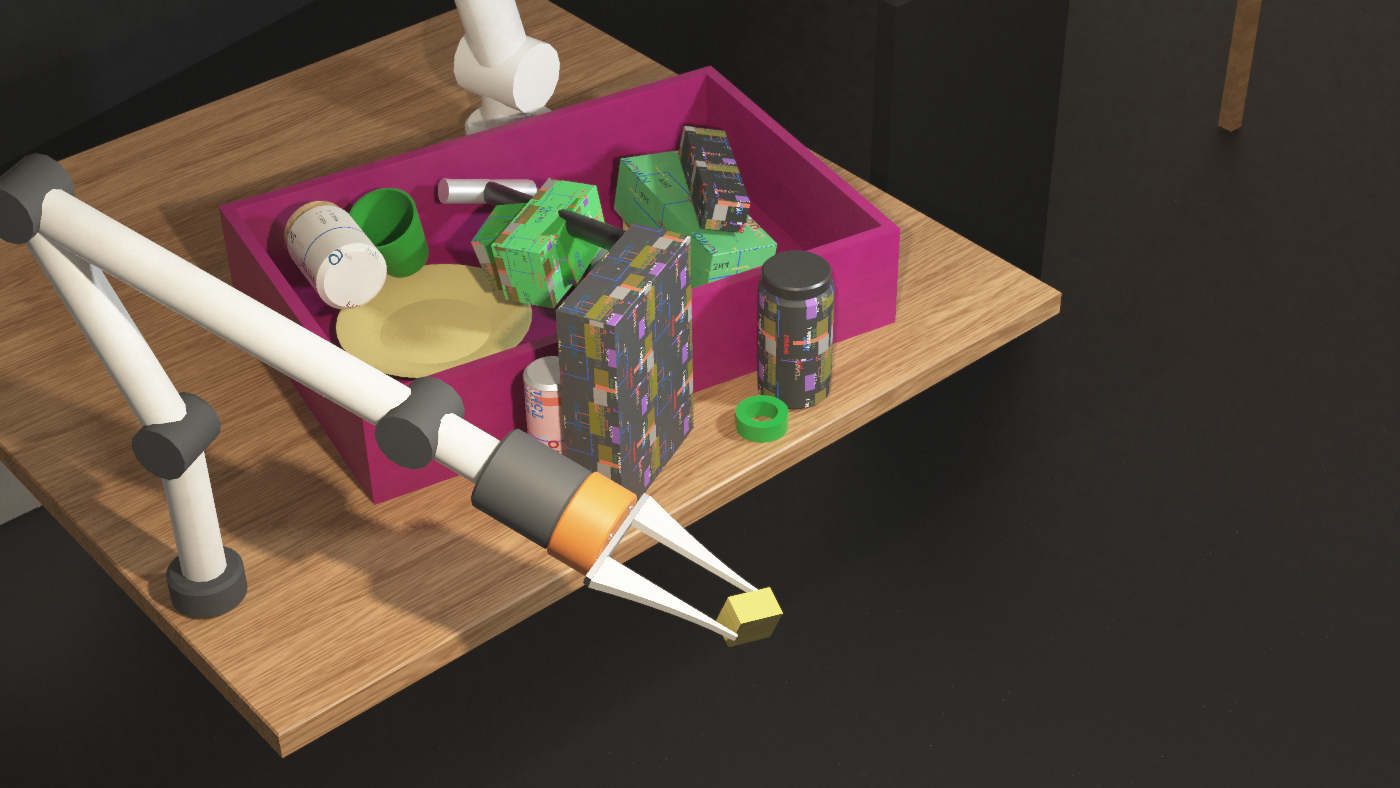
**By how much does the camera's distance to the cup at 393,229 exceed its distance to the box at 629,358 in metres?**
Around 0.39 m deeper.

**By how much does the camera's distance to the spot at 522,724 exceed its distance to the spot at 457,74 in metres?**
Around 0.56 m deeper.

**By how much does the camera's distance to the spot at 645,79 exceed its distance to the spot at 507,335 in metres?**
Around 0.46 m deeper.

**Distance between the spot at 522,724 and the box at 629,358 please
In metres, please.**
Around 1.26 m, point to point.

